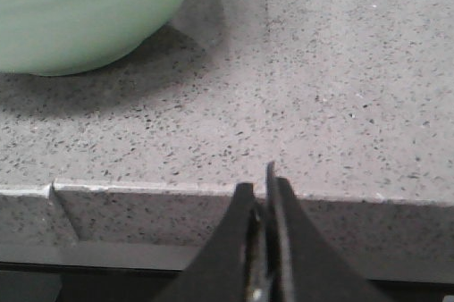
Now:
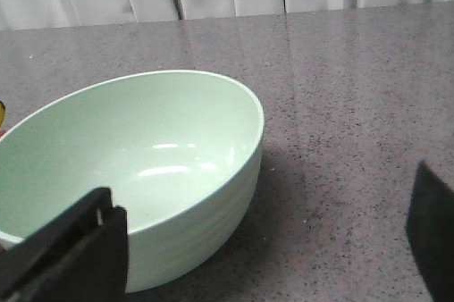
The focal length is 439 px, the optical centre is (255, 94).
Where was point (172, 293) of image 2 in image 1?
[92, 87]
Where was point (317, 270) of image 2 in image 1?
[275, 63]
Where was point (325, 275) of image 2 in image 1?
[284, 67]
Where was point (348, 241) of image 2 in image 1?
[313, 40]
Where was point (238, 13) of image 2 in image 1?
out of view
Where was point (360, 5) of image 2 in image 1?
out of view
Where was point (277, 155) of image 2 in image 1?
out of view
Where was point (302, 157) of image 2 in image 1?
out of view
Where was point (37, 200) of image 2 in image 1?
out of view
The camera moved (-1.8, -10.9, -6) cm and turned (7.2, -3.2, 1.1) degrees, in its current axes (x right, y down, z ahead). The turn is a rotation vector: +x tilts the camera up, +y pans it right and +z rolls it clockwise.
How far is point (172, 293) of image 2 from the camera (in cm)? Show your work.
Match in image 1: (92, 87)
Lens distortion: small
Corrected for the turn = (92, 87) rotated by (-7.2, 3.2, -1.1) degrees = (119, 145)
Shift in y = 145 - 293 = -148 px
Pixels from centre = 145 - 94 = 51 px
Depth = (focal length * move down - pixels from centre * move ahead) / shift = (439 * (-10.9) - 51 * (-6)) / (-148) = (-4785.1 - (-306)) / (-148) = -4479.1 / (-148) = 30.3 cm
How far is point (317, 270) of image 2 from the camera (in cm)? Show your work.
Match in image 1: (275, 63)
Lens distortion: small
Corrected for the turn = (275, 63) rotated by (-7.2, 3.2, -1.1) degrees = (300, 118)
Shift in y = 118 - 270 = -152 px
Pixels from centre = 118 - 94 = 24 px
Depth = (focal length * move down - pixels from centre * move ahead) / shift = (439 * (-10.9) - 24 * (-6)) / (-152) = (-4785.1 - (-144)) / (-152) = -4641.1 / (-152) = 30.5 cm
